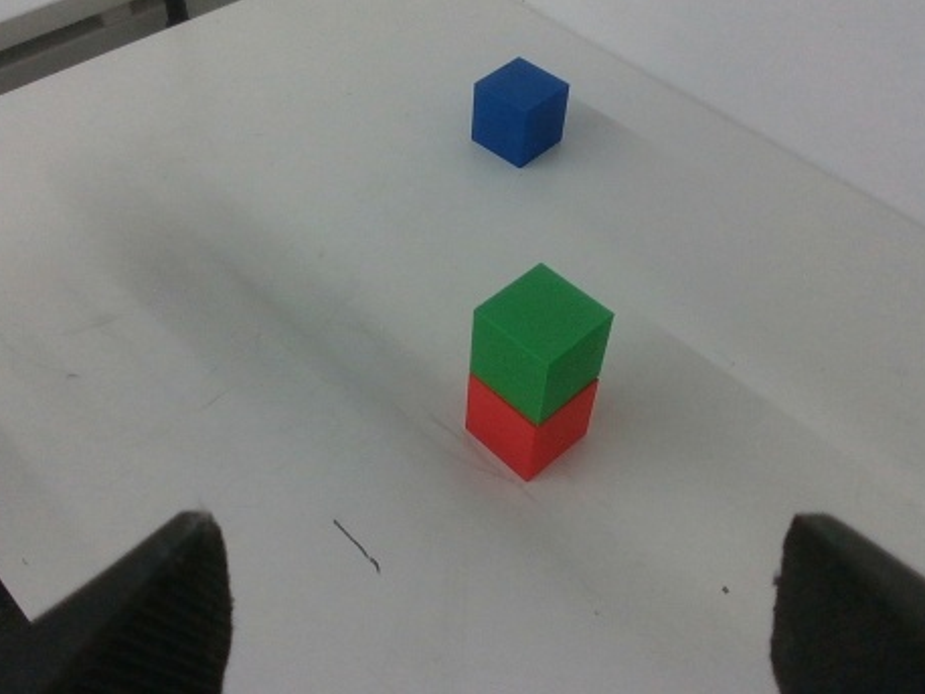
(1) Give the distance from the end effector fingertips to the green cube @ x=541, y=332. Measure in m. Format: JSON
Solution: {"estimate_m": 0.330}
